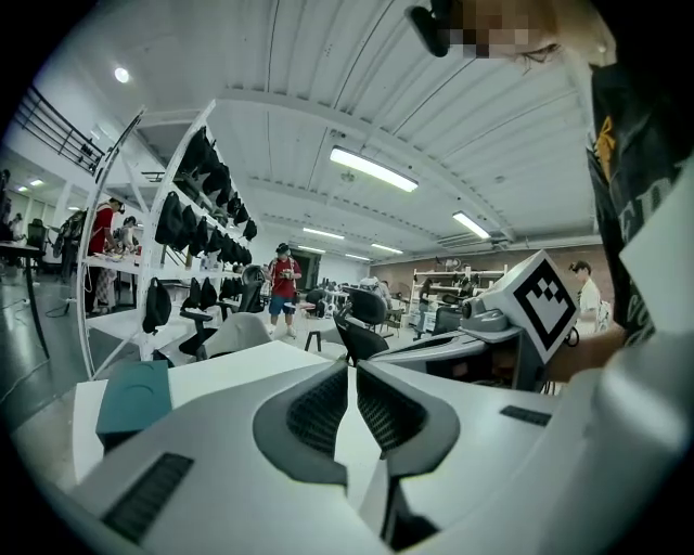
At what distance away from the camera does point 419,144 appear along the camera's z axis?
1595 mm

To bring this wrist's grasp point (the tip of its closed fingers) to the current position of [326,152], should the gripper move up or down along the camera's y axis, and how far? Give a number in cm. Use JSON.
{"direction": "up", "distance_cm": 187.9}

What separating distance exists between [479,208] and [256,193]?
14.646 feet

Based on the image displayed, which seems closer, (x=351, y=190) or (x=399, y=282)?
(x=351, y=190)

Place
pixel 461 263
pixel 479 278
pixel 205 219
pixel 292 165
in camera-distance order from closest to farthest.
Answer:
1. pixel 205 219
2. pixel 292 165
3. pixel 479 278
4. pixel 461 263

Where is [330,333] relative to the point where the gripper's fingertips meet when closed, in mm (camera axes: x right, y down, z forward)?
(-202, 480, 1475)

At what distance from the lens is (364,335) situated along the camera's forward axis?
73.6 centimetres

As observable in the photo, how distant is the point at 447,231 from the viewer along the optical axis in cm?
389.4

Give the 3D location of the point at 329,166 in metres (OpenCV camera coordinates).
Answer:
(-0.326, -1.806, 2.292)

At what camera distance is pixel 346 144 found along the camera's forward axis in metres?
1.80

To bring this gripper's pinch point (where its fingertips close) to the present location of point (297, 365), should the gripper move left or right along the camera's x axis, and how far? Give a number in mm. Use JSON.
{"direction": "left", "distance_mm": 215}

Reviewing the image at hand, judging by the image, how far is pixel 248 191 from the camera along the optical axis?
9.662 feet

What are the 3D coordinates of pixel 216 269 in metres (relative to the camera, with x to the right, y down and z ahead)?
(-1.901, -0.151, 1.967)

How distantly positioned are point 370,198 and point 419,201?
96.8 centimetres

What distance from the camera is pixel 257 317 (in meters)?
1.10

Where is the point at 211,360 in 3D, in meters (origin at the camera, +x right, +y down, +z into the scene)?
(-0.494, 0.290, 0.452)

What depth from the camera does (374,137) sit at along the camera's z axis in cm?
146.7

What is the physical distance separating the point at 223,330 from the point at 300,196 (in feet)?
9.58

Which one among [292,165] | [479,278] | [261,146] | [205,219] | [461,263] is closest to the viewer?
[205,219]

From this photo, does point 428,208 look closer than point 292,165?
No

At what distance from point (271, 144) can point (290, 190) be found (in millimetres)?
1121

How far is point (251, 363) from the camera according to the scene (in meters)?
0.52

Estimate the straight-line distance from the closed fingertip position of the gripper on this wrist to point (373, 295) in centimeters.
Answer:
66.8

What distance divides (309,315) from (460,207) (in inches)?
172.66

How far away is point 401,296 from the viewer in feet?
14.69

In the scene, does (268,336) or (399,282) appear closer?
(268,336)

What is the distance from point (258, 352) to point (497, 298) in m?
0.78
